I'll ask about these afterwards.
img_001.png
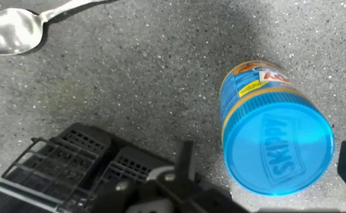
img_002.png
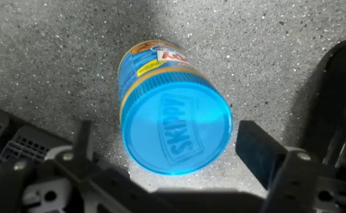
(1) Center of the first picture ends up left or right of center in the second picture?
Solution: left
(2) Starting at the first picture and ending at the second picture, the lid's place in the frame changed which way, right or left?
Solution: left
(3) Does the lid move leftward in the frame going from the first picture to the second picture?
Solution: yes
